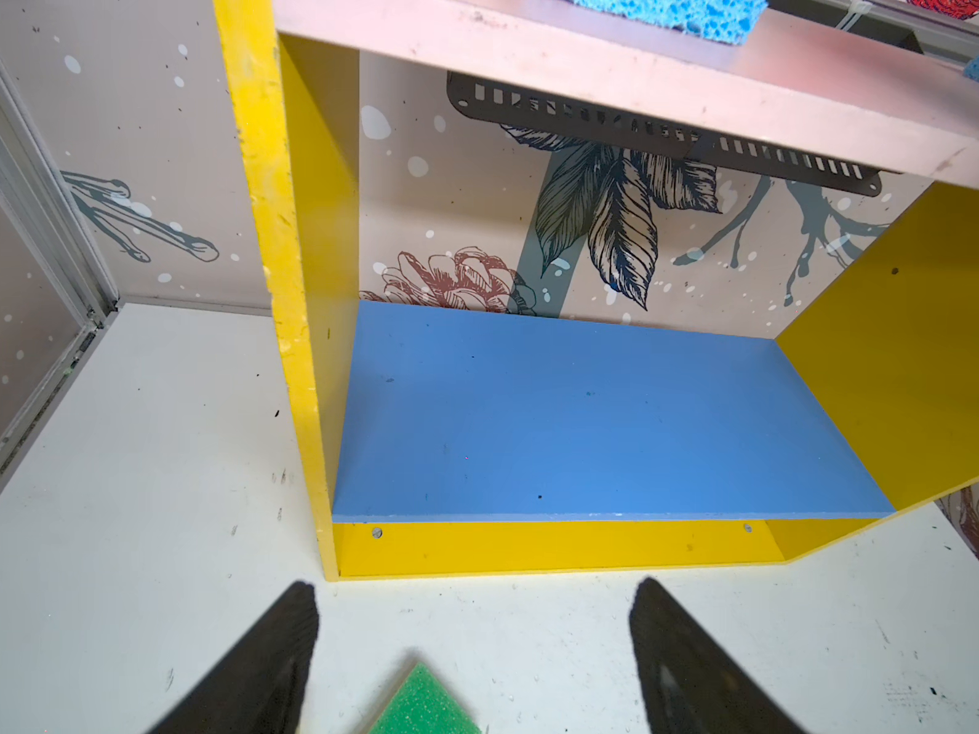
- the green sponge at (421, 714) gripper-relative location: Left by 3.5 centimeters, down by 28.1 centimeters, forward by 11.0 centimeters.
